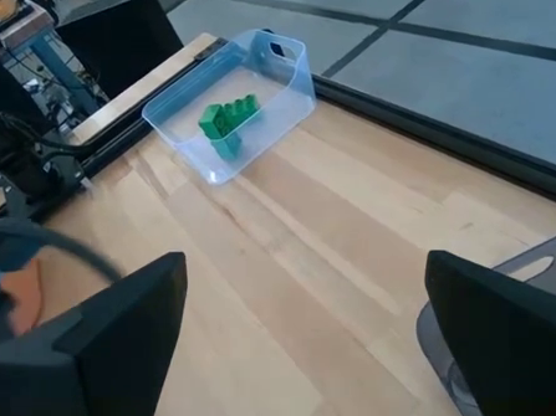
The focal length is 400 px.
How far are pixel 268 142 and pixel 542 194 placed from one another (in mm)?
286

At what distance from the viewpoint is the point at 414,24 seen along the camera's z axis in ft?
6.580

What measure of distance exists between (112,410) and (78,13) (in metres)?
2.572

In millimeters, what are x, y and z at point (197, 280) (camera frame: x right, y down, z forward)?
(-82, 73, 408)

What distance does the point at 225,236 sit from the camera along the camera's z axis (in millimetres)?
430

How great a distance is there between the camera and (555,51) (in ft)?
5.158

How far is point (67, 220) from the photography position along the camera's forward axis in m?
0.551

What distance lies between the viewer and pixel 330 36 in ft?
7.170

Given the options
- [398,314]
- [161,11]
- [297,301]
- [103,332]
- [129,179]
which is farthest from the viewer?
[161,11]

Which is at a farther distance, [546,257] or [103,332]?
[546,257]

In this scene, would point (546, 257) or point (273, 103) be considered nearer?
point (546, 257)

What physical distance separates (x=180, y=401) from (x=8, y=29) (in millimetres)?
1675

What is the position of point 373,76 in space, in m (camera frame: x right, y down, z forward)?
(0.441, -0.609, 1.850)

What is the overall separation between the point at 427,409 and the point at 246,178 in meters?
0.299

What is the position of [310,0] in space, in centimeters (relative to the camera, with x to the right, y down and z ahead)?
(20.6, -132.9, 253.8)

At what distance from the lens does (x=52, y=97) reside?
223.2 cm

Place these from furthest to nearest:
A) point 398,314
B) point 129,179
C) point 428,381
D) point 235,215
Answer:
point 129,179 → point 235,215 → point 398,314 → point 428,381

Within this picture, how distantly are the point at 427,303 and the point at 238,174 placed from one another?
0.867ft

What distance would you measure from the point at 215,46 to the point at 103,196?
1.043 ft

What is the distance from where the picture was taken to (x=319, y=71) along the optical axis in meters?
2.020

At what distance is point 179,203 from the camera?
49.2 centimetres

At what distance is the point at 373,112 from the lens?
45.3cm

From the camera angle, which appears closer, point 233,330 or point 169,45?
point 233,330
